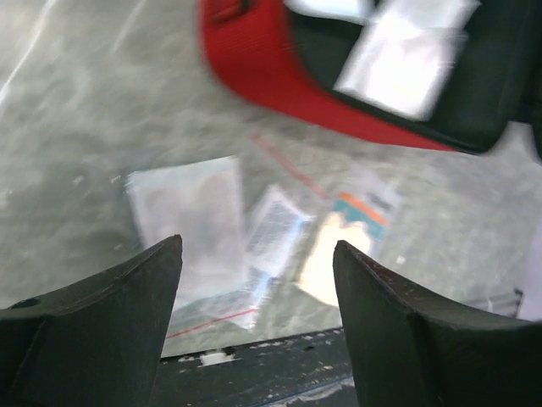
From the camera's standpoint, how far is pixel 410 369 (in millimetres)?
67

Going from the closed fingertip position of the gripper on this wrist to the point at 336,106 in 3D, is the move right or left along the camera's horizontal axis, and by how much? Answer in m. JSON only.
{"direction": "right", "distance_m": 0.038}

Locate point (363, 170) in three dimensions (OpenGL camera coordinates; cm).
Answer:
(8.4, 3.1, -29.6)

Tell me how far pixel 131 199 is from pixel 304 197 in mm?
130

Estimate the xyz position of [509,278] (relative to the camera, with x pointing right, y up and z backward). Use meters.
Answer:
(0.433, -0.132, -0.592)

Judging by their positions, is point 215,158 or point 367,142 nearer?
point 215,158

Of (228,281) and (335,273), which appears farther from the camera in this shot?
(228,281)

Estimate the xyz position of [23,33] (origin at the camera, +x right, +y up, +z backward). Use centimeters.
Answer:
(-11.0, 7.7, -14.6)

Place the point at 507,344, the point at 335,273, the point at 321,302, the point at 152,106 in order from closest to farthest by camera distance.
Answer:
the point at 507,344 → the point at 335,273 → the point at 152,106 → the point at 321,302

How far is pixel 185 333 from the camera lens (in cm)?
23.5

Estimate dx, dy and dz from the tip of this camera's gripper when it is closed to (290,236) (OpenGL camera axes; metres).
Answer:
(0.023, -0.007, -0.116)

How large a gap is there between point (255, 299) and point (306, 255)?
0.186 feet

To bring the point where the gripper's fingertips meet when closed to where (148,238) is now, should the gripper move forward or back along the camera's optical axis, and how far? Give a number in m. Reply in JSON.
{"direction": "forward", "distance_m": 0.053}

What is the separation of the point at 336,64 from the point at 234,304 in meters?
0.19

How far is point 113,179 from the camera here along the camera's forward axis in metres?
0.18

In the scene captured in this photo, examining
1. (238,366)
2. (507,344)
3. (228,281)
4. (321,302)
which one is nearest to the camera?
(507,344)

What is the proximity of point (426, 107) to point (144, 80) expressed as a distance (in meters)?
0.22

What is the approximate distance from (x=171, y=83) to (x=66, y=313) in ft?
0.49

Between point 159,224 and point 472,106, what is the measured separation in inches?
9.97

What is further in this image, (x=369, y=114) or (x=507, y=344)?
(x=369, y=114)

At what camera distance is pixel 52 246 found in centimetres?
17.4

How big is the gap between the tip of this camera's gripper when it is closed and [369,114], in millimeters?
85

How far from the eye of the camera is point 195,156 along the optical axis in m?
0.21

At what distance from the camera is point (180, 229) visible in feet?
0.70

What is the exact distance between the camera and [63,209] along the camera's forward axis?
0.17 m

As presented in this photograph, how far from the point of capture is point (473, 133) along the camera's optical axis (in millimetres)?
256

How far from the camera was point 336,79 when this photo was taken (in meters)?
0.24
